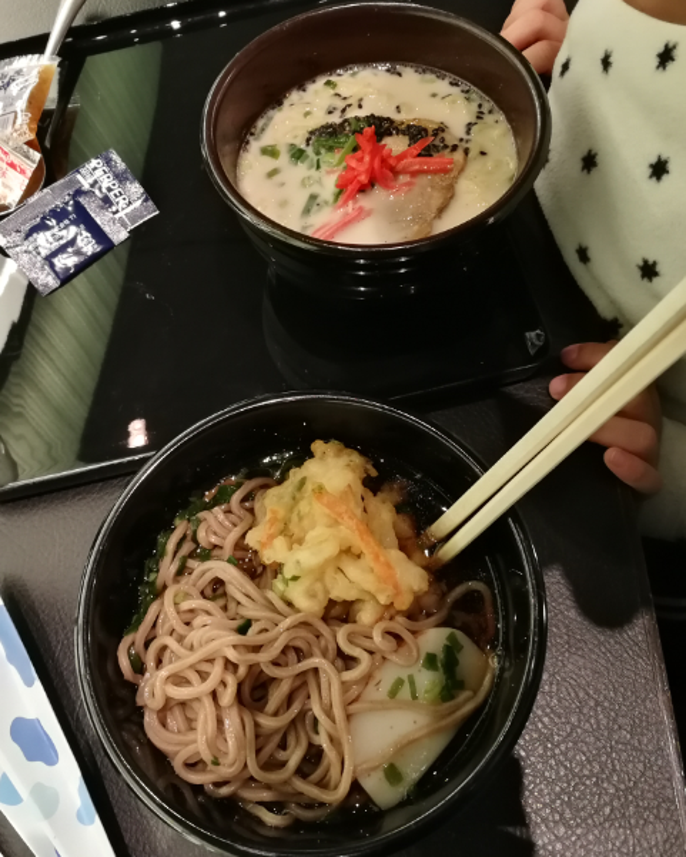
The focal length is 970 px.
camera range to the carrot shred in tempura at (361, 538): 38 cm.
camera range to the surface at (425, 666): 38 cm.
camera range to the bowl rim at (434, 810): 33 cm.
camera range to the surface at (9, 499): 48 cm.
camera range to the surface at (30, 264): 54 cm.
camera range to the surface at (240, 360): 50 cm.
